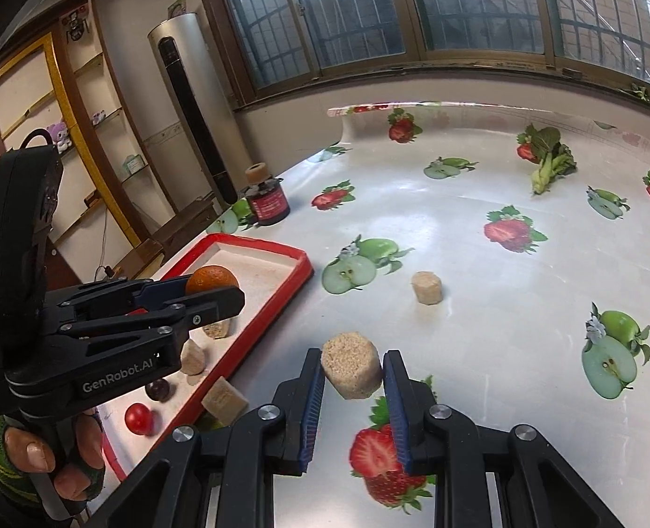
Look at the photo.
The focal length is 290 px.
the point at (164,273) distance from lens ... 16 inches.
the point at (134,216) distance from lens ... 69 inches.
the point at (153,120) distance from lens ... 67 inches.
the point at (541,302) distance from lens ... 8 inches.
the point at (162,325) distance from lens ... 5 inches.
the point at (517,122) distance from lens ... 16 inches.
